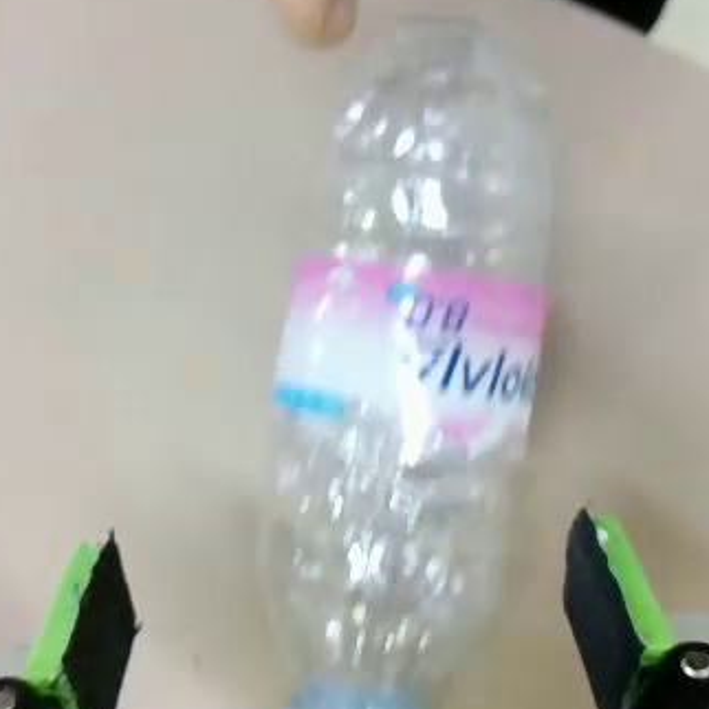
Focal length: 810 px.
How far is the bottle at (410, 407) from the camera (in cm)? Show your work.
Real size ≈ 5.1 cm
Endpoints: (276, 385), (524, 427)
Size in pixels = √((524 − 276)² + (427 − 385)²) = 252 px
Depth = focal length × real size ÷ size in pixels = 810 × 5.1 ÷ 252 = 16.4 cm
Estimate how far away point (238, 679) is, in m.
0.204
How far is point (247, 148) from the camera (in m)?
0.216
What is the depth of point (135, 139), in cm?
22.4
